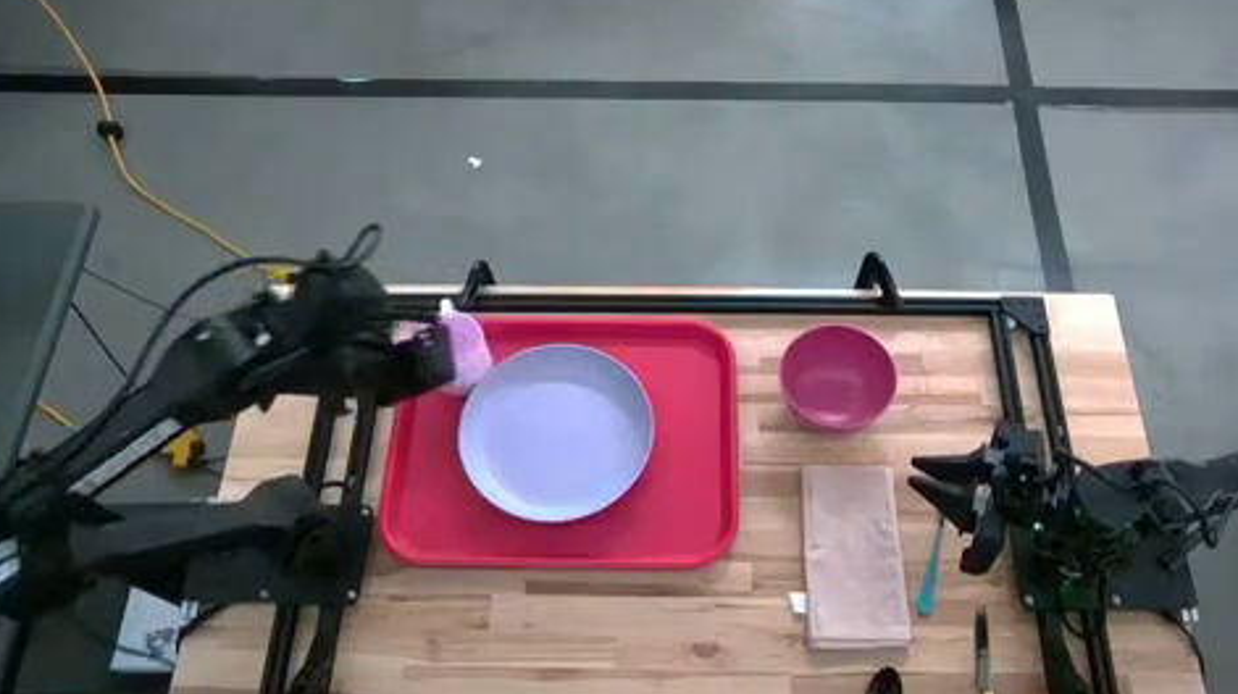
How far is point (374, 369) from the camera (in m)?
0.807
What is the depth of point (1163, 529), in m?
0.790
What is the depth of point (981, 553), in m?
0.809
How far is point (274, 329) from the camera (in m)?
0.713
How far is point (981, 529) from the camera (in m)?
0.804
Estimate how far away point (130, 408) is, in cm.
67.5
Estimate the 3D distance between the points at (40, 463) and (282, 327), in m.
0.210
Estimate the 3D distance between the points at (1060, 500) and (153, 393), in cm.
82.9
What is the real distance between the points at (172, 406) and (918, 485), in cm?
70.0
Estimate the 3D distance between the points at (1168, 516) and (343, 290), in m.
0.792
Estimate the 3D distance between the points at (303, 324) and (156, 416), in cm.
13.6
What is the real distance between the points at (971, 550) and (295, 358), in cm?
64.2
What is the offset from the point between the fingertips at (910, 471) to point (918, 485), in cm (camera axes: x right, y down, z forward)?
0.3, 1.3, -1.8
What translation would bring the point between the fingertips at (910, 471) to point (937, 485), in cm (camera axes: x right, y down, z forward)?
1.9, 1.2, -2.9
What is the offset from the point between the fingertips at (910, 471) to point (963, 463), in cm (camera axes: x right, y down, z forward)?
5.2, -0.9, -1.4
